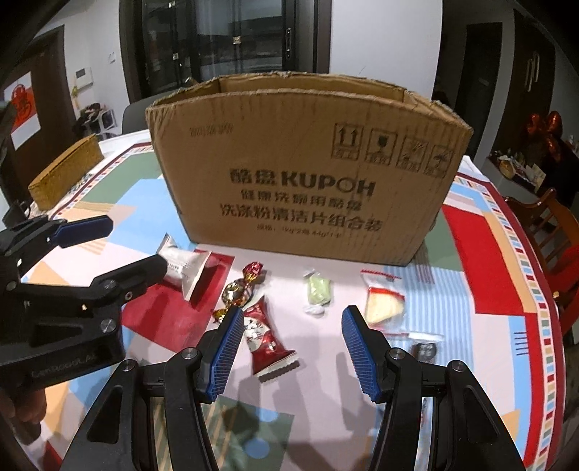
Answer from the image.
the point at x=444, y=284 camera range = 18.5 centimeters
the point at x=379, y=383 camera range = 6.1 centimeters
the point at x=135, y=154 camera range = 45.4 centimeters
